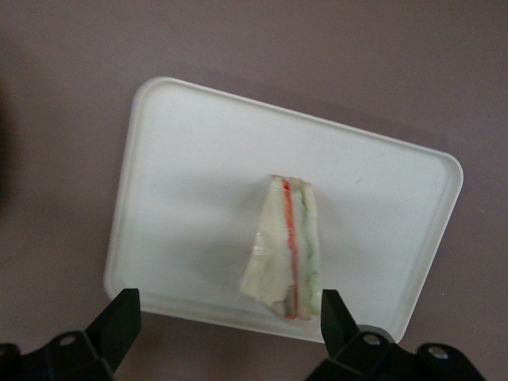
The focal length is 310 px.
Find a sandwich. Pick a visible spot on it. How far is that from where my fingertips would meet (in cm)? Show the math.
Where the fingertips would meet: pixel (233, 293), depth ≈ 16.3 cm
Sandwich: pixel (286, 250), depth ≈ 34.9 cm
Forward = object depth - fingertip depth = 34.9 - 16.3 = 18.6 cm
Right of the fingertips ≈ 4.6 cm
Down from the fingertips ≈ 1.1 cm
Distance = √(forward² + right² + down²) = √(18.6² + 4.6² + 1.1²) = 19.2 cm
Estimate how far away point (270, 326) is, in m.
0.39
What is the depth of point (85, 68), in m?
0.32
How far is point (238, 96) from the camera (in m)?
0.33
